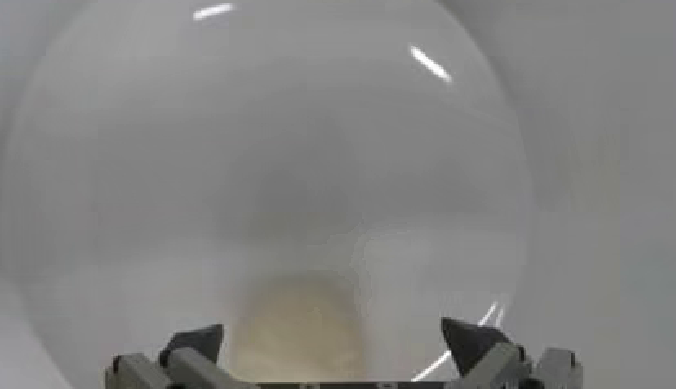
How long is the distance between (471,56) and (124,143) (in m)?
0.223

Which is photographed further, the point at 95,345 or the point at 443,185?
the point at 443,185

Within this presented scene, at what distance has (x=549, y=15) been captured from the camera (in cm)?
39.1

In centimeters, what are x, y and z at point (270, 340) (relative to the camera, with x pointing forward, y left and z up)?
(33.3, 4.3, -9.1)

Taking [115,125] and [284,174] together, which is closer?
[115,125]

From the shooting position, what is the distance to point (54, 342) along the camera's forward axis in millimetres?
299

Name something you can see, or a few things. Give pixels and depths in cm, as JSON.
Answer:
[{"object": "bun", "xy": [299, 330], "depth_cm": 33.8}]

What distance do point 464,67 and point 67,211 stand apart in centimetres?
26.0

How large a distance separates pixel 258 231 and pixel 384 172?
9.0 centimetres

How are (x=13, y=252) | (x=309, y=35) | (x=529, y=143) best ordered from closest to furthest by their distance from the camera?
(x=13, y=252) < (x=309, y=35) < (x=529, y=143)

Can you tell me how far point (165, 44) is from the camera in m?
0.313

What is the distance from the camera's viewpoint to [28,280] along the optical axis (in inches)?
11.59

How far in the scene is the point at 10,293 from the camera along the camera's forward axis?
0.981 ft

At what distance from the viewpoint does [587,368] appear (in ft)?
1.308

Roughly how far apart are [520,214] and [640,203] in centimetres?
11.2

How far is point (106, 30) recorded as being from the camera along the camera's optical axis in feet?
0.979

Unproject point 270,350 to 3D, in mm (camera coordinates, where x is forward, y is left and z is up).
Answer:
(333, 43, -98)

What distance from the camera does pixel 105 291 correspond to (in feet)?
1.008
